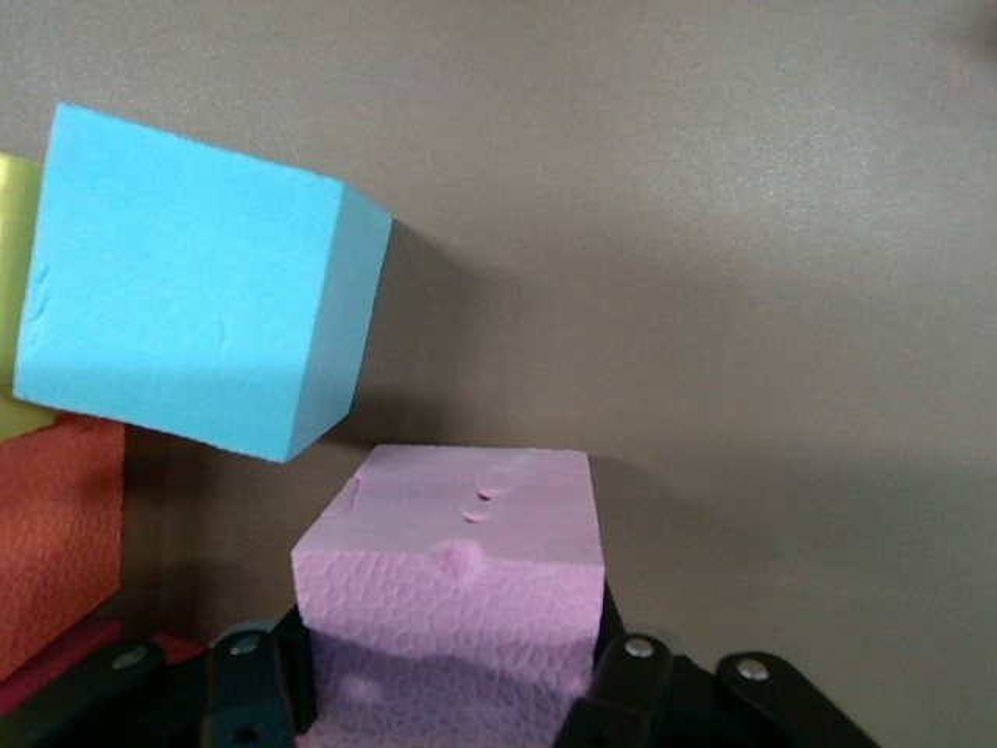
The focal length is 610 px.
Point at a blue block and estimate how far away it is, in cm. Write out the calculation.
Position in the image: (203, 281)
Edge pixels: (161, 428), (229, 151)
Span in the image = sqrt((229 - 161)^2 + (428 - 151)^2) = 285 px
Real span ≈ 5.8 cm
Depth = focal length * real span / span in the image = 610 * 5.8 / 285 = 12.4 cm
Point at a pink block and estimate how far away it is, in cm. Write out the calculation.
Position in the image: (452, 572)
Edge pixels: (297, 595), (601, 598)
Span in the image = sqrt((601 - 297)^2 + (598 - 595)^2) = 304 px
Real span ≈ 5.9 cm
Depth = focal length * real span / span in the image = 610 * 5.9 / 304 = 11.8 cm
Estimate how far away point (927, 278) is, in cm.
18.2
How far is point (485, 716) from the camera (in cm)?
12.2
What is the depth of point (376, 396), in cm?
18.4
